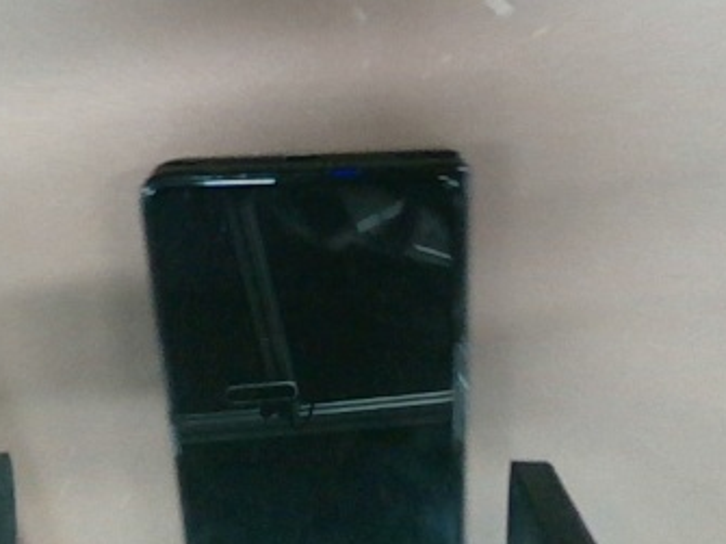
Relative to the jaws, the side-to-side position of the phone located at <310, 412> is 0.8 cm right.
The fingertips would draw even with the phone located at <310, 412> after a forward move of 3.2 cm.
